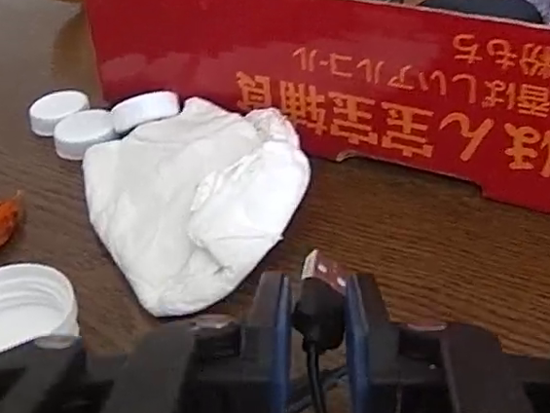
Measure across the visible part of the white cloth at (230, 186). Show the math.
Actual size ≈ 7.4 cm
Edges: (107, 247), (302, 152)
Size in pixels = √((302 - 107)² + (247 - 152)²) = 217 px
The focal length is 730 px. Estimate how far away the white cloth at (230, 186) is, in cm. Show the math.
Distance = focal length · actual size / size in pixels = 730 · 7.4 / 217 = 24.9 cm
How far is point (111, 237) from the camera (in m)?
0.237
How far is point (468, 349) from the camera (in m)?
0.090
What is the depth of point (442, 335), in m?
0.095
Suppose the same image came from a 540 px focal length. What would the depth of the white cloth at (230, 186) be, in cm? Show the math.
Distance = focal length · actual size / size in pixels = 540 · 7.4 / 217 = 18.4 cm
